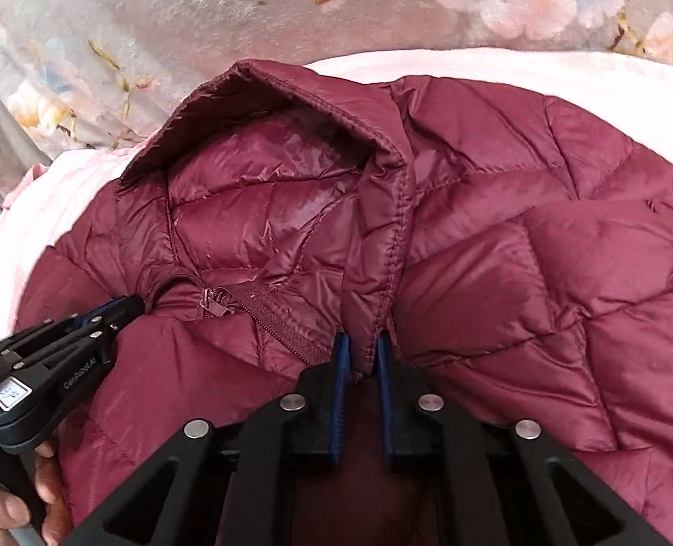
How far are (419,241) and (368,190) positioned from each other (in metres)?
0.027

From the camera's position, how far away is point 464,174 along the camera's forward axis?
0.386ft

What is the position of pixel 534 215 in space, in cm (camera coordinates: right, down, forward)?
(7.2, -2.0, 9.8)

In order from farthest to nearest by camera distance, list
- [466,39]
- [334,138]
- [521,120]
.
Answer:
[466,39] > [334,138] > [521,120]

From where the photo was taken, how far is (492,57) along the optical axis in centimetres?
20.8

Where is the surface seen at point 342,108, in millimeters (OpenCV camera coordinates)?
(1, -66, 114)

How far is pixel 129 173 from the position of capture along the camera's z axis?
204 millimetres

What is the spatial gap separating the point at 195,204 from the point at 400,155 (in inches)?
5.83

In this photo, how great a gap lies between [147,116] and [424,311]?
0.434 metres

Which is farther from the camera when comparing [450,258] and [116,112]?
[116,112]

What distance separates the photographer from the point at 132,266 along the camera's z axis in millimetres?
191

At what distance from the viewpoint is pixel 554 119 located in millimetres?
110

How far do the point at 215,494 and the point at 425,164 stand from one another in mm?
138

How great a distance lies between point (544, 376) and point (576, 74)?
269 mm

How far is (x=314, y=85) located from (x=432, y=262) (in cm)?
9.4

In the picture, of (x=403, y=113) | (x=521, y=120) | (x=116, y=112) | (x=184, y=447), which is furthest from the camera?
(x=116, y=112)

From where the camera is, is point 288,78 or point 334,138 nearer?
point 288,78

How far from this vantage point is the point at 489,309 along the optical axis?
0.309 ft

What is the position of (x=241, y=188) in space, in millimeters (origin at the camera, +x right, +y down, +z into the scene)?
(-59, -51, 184)

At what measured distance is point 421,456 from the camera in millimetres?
63

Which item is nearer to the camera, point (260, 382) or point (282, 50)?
point (260, 382)

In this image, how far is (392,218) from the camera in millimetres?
109

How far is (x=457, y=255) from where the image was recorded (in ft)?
0.350
